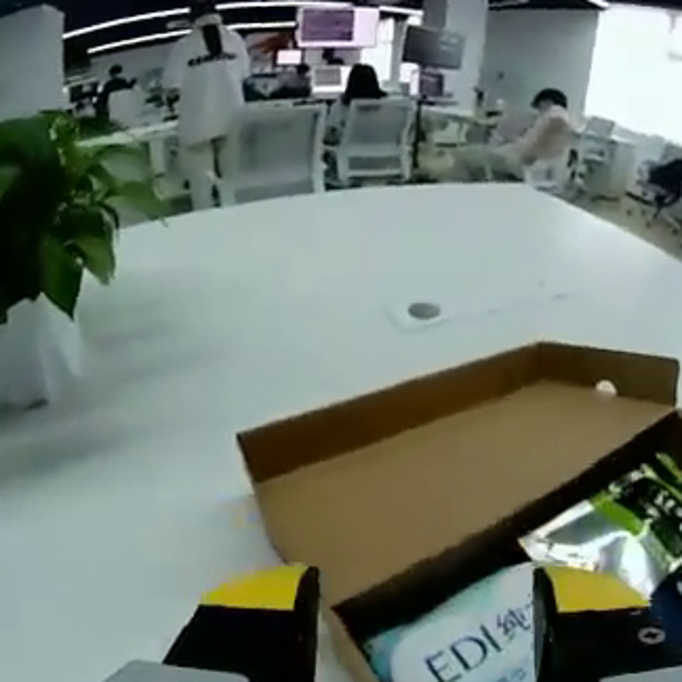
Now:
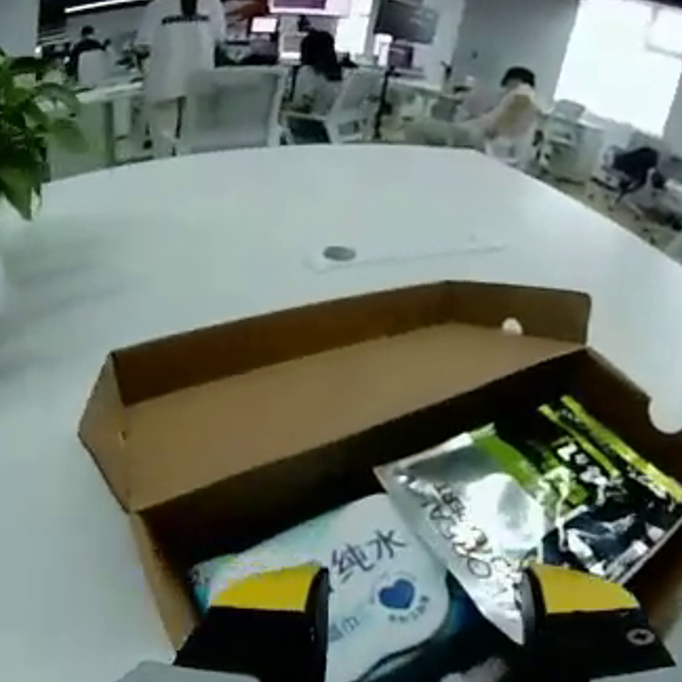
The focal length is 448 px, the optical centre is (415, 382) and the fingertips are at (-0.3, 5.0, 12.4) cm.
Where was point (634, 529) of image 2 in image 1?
out of view
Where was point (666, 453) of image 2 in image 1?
out of view
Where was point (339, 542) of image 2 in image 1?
[502, 606]
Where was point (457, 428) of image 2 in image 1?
[581, 495]
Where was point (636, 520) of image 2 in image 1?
out of view
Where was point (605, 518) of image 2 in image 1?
out of view
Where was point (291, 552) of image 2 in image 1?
[460, 617]
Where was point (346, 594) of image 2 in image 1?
[513, 651]
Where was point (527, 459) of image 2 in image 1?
[638, 518]
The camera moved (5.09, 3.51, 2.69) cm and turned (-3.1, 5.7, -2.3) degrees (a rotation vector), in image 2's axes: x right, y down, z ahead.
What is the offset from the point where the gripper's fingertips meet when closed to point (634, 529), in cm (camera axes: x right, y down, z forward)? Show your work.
Match in image 1: out of view, so can't triangulate
Estimated depth ≈ 21.3 cm
Right of the camera ≈ 11.9 cm
Down from the camera ≈ 8.0 cm
From the fingertips = (right, down, depth) - fingertips = (11.9, 8.0, 21.3) - (-0.3, 5.0, 12.4) = (12.2, 3.0, 8.9) cm
Between the fingers? no
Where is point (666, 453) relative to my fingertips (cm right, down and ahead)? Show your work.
Match in image 1: out of view, so can't triangulate
Estimated depth ≈ 25.7 cm
Right of the camera ≈ 16.4 cm
Down from the camera ≈ 4.6 cm
From the fingertips = (right, down, depth) - fingertips = (16.4, 4.6, 25.7) - (-0.3, 5.0, 12.4) = (16.7, -0.4, 13.3) cm
Between the fingers? no
